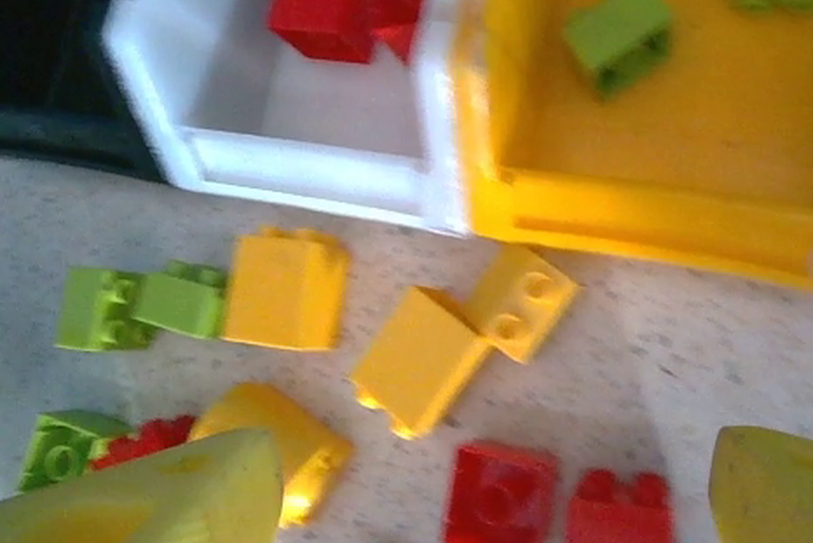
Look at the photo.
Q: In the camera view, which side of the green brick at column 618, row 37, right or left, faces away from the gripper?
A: right
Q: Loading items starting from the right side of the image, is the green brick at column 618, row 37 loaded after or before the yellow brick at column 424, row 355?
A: before
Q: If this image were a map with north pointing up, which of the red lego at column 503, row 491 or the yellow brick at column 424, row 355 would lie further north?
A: the yellow brick
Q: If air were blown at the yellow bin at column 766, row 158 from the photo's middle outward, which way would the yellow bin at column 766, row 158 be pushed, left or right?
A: right
